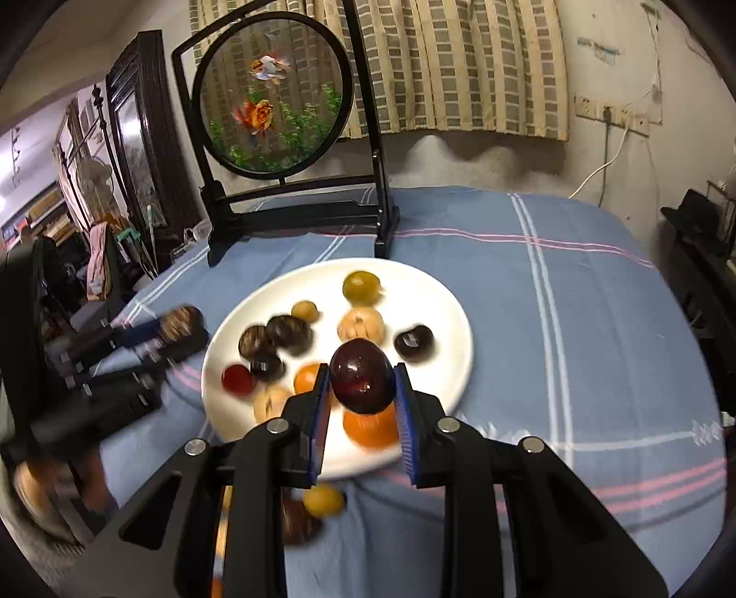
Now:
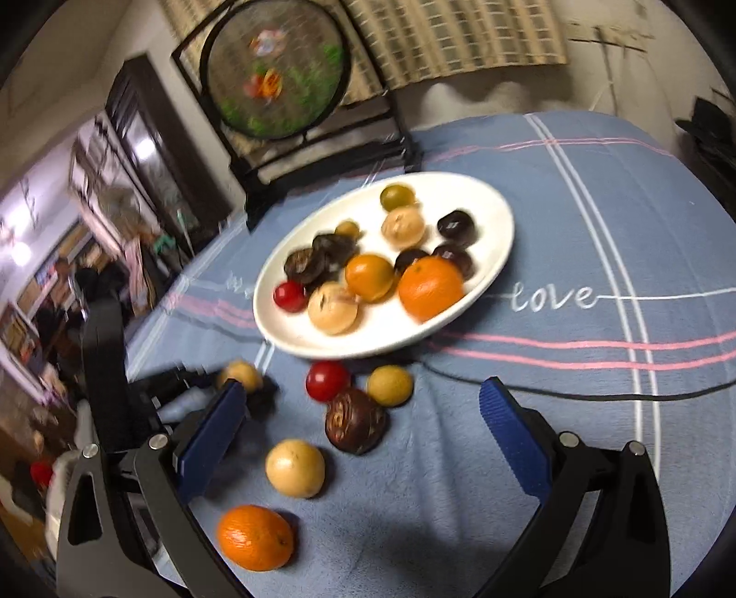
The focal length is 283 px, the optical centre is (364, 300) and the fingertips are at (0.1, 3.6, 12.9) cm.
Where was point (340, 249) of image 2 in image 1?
[294, 339]
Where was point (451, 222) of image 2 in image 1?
[409, 338]
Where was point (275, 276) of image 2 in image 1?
[226, 352]
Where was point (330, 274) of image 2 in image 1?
[280, 362]
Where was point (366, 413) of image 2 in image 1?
[300, 525]
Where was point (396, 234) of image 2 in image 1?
[352, 337]
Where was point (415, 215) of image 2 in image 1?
[374, 321]
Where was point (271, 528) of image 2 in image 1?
out of view
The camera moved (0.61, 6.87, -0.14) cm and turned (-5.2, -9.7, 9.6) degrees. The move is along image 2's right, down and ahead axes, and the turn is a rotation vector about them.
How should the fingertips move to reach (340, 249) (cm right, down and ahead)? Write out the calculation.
Same point in image 1: (294, 339)
Lens distortion: small
Corrected for the turn = (294, 339) rotated by (5.2, 9.7, -9.6) degrees = (349, 319)
Disparity in y = 319 - 249 = 70 px
Pixels from centre = 319 - 300 = 19 px
Depth = (focal length * move down - pixels from centre * move ahead) / disparity = (283 * 6.87 - 19 * (-0.14)) / 70 = (1944.21 - (-2.66)) / 70 = 1946.87 / 70 = 27.8 cm
Right of the camera = (x - centre x) * depth / focal length = (340 - 364) * 27.8 / 283 = -2.4 cm
Down from the camera = (y - centre y) * depth / focal length = (249 - 300) * 27.8 / 283 = -5.0 cm
Offset = (right, down, depth) - fingertips = (-2.4, -5.0, 27.8) - (0.1, 3.6, 12.9) = (-2.5, -8.6, 14.9) cm
Between the fingers? no
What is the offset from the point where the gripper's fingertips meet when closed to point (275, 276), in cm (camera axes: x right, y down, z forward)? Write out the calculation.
Same point in image 1: (226, 352)
Lens distortion: too large to triangulate
Depth: about 30.3 cm
Right of the camera: about -10.0 cm
Down from the camera: about -2.6 cm
Offset = (right, down, depth) - fingertips = (-10.0, -2.6, 30.3) - (0.1, 3.6, 12.9) = (-10.1, -6.2, 17.4) cm
Between the fingers? no
